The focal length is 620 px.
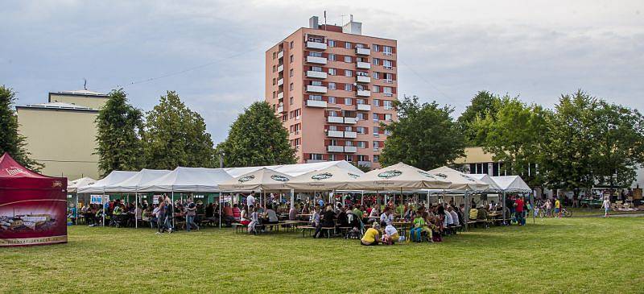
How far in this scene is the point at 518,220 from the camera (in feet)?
98.2

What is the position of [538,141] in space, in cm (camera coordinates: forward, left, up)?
(5378, -1871, 49)

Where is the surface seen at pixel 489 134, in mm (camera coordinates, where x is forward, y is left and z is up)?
(57625, -15439, 1116)

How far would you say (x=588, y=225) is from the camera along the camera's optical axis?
95.7 feet

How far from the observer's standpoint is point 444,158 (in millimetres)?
50375

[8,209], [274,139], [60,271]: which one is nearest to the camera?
[60,271]

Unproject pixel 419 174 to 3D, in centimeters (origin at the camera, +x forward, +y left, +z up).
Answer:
(2075, -326, -91)

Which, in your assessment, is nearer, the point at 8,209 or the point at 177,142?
the point at 8,209

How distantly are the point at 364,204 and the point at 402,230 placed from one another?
1125 centimetres

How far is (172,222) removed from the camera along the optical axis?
25.6 m

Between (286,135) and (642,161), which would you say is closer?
(642,161)

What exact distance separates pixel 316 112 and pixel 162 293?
6955 centimetres

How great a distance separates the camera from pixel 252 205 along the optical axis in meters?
29.0

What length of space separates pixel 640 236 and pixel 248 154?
40.5 meters

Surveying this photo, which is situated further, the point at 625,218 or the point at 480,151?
the point at 480,151

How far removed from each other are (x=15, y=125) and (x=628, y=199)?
49.8 metres

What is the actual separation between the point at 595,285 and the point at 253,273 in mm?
6239

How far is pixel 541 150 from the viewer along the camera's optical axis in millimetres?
52844

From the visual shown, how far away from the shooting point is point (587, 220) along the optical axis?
34625 mm

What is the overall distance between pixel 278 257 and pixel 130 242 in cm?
721

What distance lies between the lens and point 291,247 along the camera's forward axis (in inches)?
701

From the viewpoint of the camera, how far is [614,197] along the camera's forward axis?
59.1 meters

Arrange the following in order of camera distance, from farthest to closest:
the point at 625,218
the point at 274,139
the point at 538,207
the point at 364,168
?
1. the point at 364,168
2. the point at 274,139
3. the point at 538,207
4. the point at 625,218
